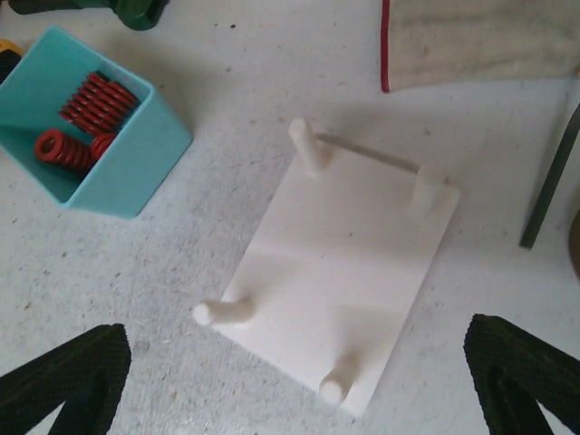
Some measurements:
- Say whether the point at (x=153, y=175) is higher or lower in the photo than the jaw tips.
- Higher
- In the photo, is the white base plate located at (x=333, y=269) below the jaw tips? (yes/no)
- No
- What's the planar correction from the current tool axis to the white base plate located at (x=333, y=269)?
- 0.028 m to the right, then 0.069 m down
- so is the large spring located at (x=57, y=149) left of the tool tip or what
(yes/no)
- Yes
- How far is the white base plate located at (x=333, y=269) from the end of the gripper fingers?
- ~0.149 m
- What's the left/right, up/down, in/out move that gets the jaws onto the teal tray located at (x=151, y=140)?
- 0.112 m to the left, then 0.000 m up, then 0.202 m forward
